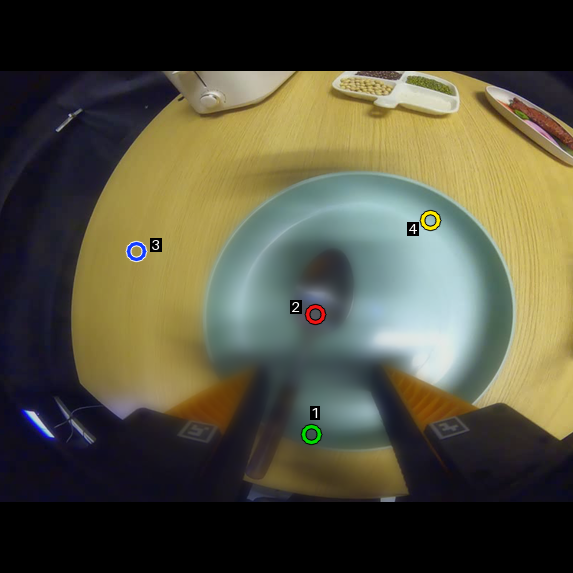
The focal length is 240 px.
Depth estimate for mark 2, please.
0.148m.

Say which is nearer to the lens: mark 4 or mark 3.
Mark 4.

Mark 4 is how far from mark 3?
0.286m.

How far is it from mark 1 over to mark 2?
0.099m.

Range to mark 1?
0.133m.

